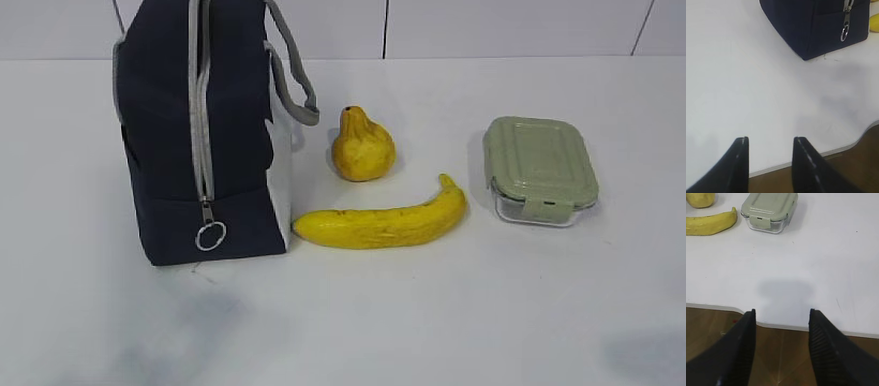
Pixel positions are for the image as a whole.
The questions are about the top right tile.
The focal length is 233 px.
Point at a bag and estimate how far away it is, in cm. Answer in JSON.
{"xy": [815, 17], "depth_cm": 35.2}
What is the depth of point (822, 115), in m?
0.358
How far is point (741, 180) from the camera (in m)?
0.095
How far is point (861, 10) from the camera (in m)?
0.374
